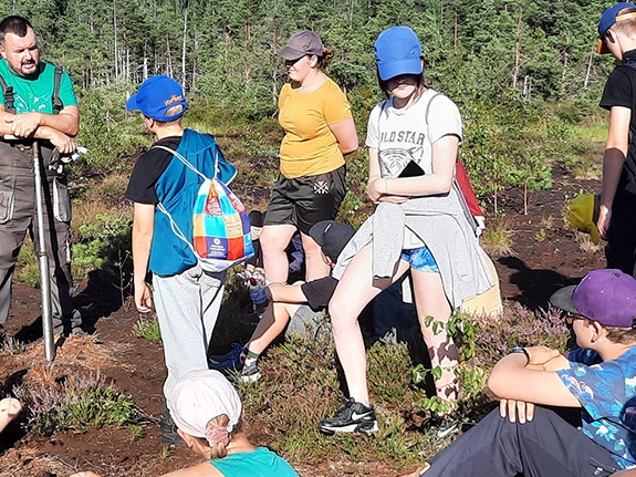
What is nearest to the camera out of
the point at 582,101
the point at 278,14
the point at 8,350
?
the point at 8,350

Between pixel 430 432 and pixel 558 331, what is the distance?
66.9 inches

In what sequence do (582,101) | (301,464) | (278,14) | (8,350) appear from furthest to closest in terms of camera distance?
(278,14) > (582,101) > (8,350) > (301,464)

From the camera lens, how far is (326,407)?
17.1 ft

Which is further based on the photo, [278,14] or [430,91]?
[278,14]

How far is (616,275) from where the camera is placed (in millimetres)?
3442

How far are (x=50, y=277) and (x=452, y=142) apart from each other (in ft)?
9.69

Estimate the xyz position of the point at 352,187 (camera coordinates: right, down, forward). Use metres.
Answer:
(0.45, -0.66, 12.21)

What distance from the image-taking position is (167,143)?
483 centimetres

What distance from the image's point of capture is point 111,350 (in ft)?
22.1

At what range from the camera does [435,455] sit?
422 centimetres

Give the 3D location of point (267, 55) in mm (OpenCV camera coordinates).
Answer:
(-3482, -12275, 63170)

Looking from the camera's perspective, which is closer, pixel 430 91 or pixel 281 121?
pixel 430 91

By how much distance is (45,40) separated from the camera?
73.7 meters

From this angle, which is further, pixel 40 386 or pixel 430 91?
pixel 40 386

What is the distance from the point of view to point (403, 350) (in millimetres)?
5840

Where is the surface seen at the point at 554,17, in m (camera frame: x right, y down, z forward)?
(16.21, -15.05, 64.39)

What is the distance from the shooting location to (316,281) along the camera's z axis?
6398mm

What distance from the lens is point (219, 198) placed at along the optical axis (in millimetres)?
4789

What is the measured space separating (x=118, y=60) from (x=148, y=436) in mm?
78908

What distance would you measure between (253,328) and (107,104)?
66.5 feet

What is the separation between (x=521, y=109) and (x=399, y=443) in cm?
1274

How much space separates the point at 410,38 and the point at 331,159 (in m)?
1.70
